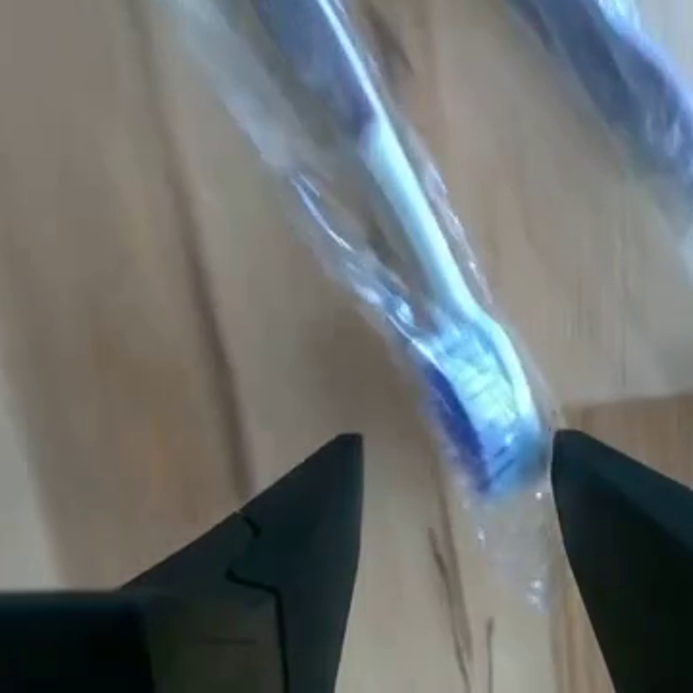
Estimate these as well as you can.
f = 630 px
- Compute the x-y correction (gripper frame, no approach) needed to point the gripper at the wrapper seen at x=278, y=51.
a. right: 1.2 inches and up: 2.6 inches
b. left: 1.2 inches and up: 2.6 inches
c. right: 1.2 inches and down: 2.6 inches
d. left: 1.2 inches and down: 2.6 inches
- b. left: 1.2 inches and up: 2.6 inches
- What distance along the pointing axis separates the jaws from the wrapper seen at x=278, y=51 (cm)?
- 1.4 centimeters
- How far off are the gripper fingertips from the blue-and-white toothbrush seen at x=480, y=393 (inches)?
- 0.6 inches
